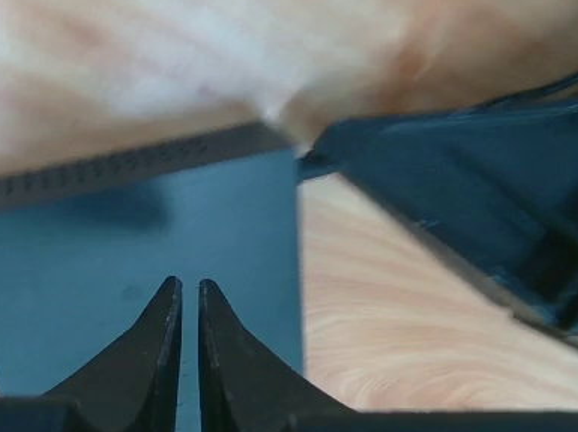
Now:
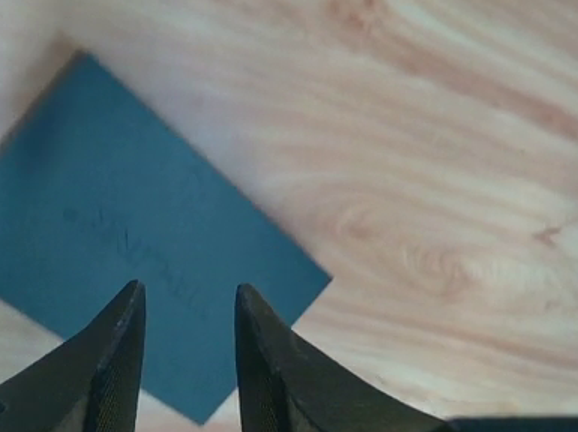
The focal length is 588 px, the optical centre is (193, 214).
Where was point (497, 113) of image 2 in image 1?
out of view
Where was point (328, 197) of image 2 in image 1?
[445, 375]
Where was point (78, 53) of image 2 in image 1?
hidden
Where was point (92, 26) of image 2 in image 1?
hidden
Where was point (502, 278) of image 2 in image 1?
out of view
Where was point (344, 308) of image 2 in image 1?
out of view
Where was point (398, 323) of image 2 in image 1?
out of view
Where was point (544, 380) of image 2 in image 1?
out of view
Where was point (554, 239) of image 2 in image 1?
out of view
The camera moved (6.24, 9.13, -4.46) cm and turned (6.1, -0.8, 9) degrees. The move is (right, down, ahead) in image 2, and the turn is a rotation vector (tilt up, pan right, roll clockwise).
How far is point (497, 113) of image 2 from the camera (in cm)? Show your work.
Same point in image 1: out of view, so can't triangulate
Depth ≈ 31.8 cm
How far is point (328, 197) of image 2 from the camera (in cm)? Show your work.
Same point in image 1: (445, 375)
Lens distortion: small
With the camera's turn undone = (445, 375) rotated by (-6.1, 0.8, -9) degrees = (491, 401)
Disparity in y = 401 - 197 = 204 px
Pixels from centre = 401 - 214 = 187 px
Depth = (focal length × move down - pixels from centre × move ahead) / disparity = (588 × 9.13 - 187 × (-4.46)) / 204 = (5368.44 - (-834.02)) / 204 = 6202.46 / 204 = 30.4 cm
